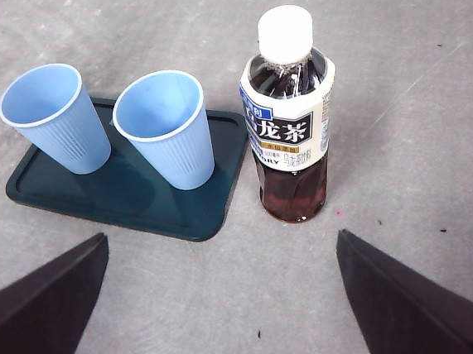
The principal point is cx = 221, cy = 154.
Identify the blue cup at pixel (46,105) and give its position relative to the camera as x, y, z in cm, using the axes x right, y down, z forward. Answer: [-19.1, -5.3, 40.9]
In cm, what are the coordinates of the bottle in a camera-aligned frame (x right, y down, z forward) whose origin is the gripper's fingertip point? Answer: [3.8, -7.3, 10.2]
